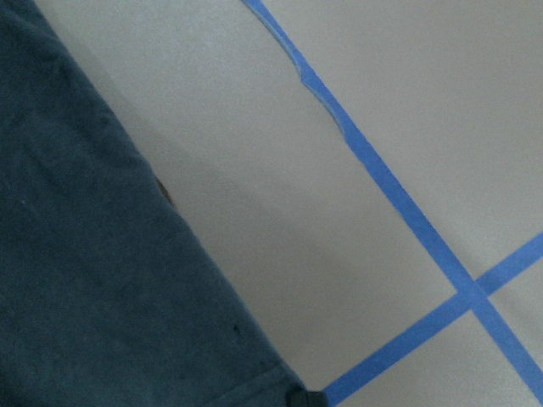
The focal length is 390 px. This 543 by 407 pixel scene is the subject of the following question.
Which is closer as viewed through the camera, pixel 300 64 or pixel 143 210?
pixel 143 210

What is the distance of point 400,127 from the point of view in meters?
0.211

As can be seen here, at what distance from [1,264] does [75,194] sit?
0.052 m

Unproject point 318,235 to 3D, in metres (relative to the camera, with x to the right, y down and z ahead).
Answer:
(0.024, 0.017, 0.207)

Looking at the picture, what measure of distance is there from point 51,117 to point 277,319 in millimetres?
161

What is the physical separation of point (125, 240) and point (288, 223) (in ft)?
0.275

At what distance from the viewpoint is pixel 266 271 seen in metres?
0.207

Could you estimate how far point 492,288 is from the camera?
19.8 cm

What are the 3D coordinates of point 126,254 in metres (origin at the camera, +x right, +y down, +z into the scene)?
(-0.073, 0.026, 0.196)

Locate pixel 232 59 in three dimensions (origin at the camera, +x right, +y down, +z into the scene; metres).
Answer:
(-0.023, -0.080, 0.221)

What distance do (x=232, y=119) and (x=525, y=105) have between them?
0.157m

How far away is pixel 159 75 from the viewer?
0.223m

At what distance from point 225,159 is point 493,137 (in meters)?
0.143

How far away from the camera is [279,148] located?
8.41 inches

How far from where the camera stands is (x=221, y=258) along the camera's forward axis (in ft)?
0.686

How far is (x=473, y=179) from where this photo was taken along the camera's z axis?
8.08 inches

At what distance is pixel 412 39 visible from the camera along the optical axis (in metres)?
0.216

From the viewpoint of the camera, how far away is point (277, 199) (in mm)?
210

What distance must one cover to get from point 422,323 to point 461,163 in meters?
0.086
